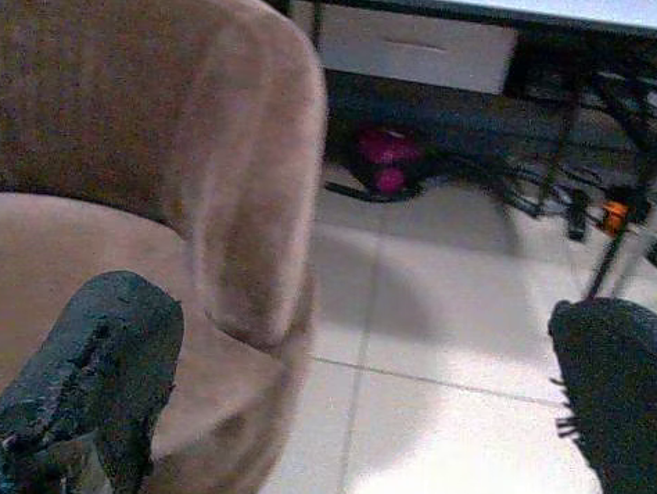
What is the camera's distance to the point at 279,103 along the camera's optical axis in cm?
65.5

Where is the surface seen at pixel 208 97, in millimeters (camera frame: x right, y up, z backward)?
(-159, 197, -745)

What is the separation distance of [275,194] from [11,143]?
21.21 inches

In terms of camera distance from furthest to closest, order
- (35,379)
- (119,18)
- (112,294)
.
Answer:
1. (119,18)
2. (112,294)
3. (35,379)

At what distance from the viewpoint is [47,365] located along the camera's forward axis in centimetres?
6.6

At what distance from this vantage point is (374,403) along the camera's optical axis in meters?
1.106

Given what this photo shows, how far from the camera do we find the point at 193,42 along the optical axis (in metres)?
0.783

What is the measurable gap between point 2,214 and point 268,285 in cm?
49.6

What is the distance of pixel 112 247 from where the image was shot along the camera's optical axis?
808 mm

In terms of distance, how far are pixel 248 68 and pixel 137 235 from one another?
314 mm

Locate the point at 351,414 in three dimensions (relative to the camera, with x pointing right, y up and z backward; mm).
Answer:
(44, -322, -1077)

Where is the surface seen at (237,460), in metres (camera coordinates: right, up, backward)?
(-0.108, -0.253, -0.661)

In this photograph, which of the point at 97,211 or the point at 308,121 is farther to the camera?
the point at 97,211

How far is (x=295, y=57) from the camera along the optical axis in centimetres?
70.1

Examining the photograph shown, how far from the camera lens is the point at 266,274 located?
0.615 m

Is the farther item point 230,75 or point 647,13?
point 647,13

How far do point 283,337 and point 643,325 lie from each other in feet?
2.019

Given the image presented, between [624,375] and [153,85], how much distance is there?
82.6 centimetres

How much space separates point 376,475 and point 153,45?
2.565 ft

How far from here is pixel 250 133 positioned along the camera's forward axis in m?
0.654

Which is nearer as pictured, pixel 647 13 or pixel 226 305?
pixel 226 305

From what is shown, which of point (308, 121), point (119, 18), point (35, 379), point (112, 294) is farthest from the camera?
point (119, 18)

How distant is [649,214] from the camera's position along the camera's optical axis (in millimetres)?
1139
